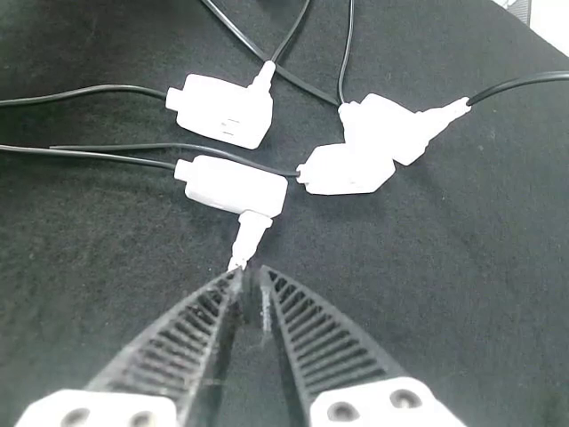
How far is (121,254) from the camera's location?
0.634 ft

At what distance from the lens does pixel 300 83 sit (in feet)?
0.84

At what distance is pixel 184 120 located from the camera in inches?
8.38

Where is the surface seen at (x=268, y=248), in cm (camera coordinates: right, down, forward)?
(-0.6, 2.2, 22.0)

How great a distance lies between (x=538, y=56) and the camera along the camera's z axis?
363 mm

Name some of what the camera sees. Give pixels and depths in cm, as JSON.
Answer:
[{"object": "plug", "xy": [234, 185], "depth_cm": 19.2}, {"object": "slotted socket", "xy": [223, 108], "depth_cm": 20.7}]

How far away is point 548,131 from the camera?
337mm

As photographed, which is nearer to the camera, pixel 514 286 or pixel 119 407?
pixel 119 407

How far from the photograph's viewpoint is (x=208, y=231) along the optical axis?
211mm

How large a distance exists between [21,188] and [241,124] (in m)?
0.11

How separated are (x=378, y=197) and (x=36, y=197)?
0.616ft

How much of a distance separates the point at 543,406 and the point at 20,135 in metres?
0.34

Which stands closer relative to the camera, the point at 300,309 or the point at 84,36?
the point at 300,309

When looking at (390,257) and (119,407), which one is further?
(390,257)

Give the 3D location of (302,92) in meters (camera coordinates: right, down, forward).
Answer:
(0.015, -0.074, 0.258)

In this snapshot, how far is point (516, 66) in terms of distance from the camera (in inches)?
13.65

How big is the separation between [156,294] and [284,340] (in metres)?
0.12

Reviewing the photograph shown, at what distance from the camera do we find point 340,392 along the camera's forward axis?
3.06 inches
